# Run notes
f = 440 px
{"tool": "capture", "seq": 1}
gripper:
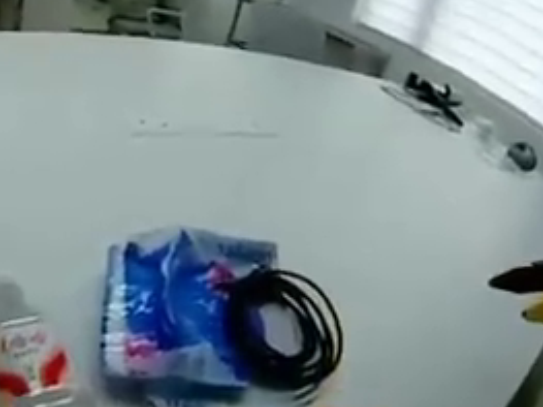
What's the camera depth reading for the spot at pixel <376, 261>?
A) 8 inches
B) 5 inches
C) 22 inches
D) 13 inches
C

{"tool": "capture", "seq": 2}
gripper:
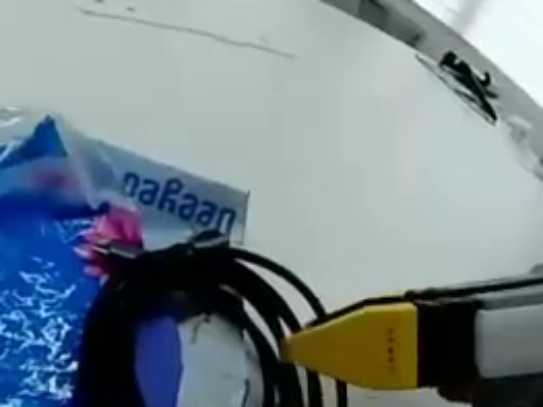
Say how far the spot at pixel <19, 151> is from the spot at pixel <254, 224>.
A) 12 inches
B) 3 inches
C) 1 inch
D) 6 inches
D

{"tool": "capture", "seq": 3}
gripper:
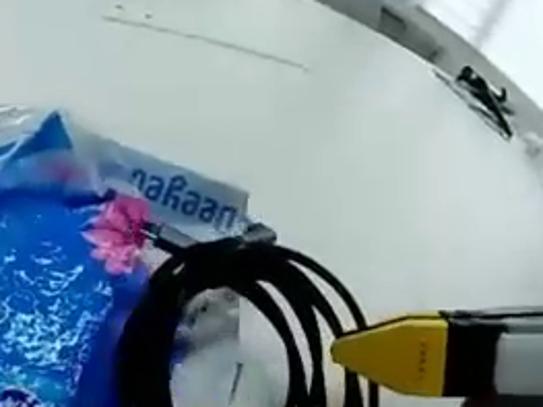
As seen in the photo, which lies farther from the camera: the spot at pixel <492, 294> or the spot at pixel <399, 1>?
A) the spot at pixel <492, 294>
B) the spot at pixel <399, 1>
B

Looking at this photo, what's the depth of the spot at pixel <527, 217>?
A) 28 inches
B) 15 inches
A

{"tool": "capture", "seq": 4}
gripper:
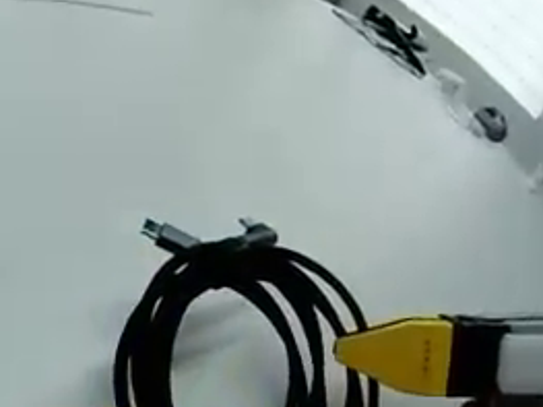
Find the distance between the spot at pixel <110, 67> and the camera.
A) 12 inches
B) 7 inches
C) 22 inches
A

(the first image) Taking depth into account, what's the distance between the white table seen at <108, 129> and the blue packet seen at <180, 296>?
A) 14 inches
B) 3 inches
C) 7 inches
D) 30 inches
A

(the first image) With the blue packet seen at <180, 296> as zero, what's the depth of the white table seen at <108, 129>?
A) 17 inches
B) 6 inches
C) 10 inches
C

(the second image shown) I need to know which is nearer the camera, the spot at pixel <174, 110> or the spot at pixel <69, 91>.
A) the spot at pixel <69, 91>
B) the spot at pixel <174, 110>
A

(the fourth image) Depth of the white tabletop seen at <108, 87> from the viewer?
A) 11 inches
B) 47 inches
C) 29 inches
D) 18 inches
A

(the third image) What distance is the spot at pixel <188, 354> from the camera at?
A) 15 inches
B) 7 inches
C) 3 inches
B

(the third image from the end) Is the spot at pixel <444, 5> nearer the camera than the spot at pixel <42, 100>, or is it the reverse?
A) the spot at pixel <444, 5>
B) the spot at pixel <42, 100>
B

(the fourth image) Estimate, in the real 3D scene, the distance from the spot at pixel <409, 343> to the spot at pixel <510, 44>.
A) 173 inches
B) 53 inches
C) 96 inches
C

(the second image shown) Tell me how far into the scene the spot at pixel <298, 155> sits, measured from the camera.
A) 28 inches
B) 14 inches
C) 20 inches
B

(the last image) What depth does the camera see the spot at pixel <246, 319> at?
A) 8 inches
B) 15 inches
A

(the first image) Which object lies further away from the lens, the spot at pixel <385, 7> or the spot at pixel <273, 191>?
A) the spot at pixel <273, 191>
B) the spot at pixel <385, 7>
B

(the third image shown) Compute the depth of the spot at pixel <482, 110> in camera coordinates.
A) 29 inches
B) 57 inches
B

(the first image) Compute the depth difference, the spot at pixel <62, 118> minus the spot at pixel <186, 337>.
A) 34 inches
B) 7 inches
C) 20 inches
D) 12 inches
D

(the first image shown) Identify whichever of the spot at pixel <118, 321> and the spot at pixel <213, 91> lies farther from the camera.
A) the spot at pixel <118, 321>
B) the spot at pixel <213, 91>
B

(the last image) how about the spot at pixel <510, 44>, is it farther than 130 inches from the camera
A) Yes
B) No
B

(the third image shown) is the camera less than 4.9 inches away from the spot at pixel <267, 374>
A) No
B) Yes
A

